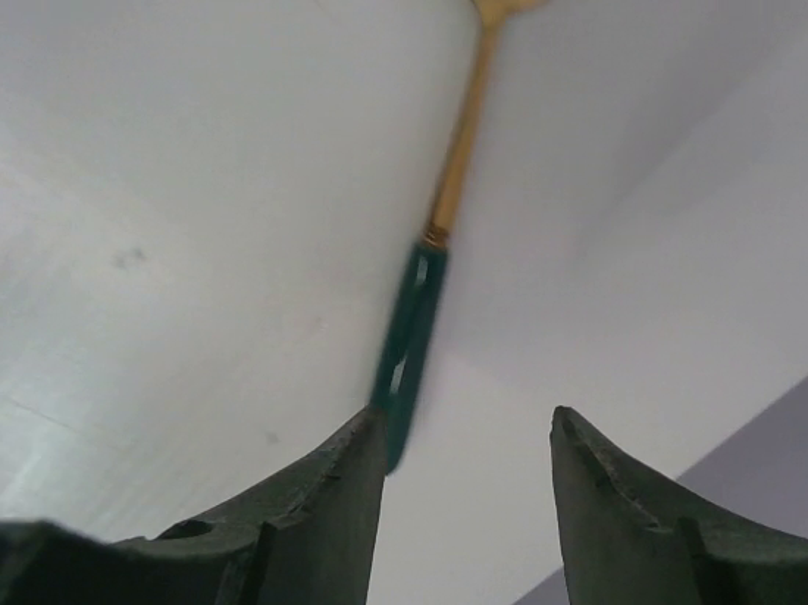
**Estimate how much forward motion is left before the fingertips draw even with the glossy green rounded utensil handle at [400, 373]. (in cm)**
2.6

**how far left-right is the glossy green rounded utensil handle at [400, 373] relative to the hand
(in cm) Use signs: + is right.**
-2.1

